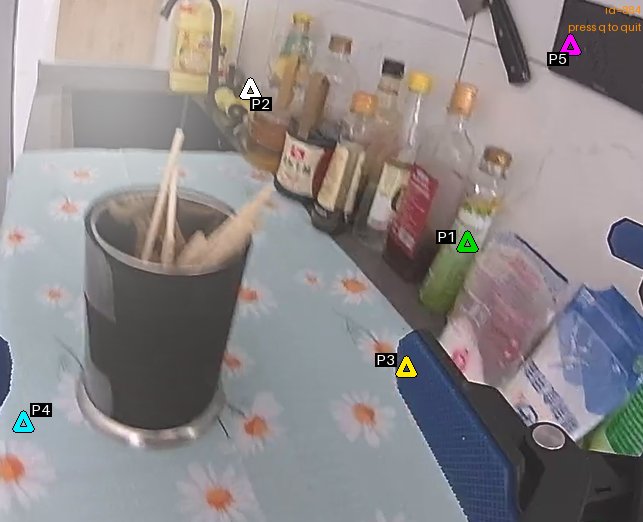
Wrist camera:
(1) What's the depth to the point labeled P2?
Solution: 44.2 inches
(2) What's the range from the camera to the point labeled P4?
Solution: 11.9 inches
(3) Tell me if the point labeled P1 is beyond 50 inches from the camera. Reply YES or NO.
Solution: NO
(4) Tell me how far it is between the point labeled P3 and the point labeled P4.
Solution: 12.6 inches
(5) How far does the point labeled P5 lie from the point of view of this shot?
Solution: 17.1 inches
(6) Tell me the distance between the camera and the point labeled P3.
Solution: 4.7 inches
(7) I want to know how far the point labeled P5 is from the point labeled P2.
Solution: 33.4 inches
